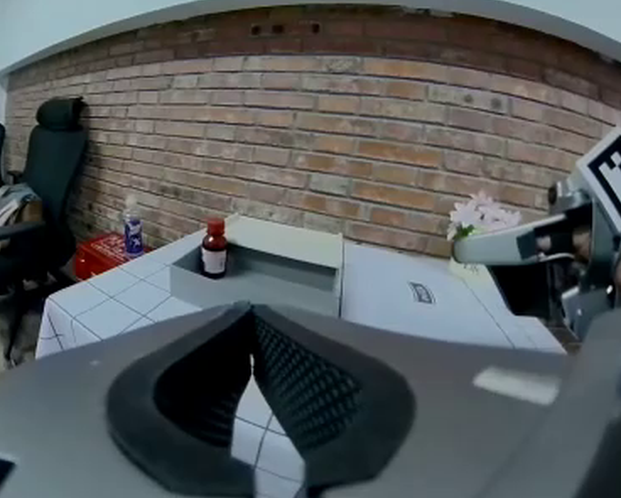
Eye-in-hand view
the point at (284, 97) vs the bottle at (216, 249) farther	the point at (284, 97)
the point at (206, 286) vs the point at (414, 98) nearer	the point at (206, 286)
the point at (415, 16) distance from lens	53.4 centimeters
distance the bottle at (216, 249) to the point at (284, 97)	52.8 centimeters
